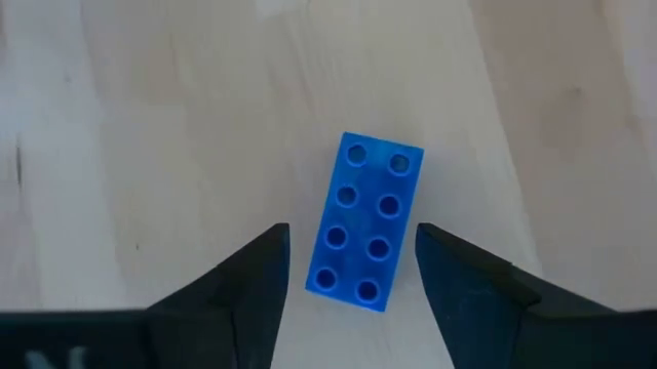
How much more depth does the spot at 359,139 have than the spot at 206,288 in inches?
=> 2.6
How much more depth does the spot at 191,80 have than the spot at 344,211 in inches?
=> 1.5
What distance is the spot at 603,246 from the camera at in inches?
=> 5.1
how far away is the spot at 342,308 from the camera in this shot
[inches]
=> 5.7
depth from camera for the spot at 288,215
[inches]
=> 6.0
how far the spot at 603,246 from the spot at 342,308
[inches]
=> 4.2
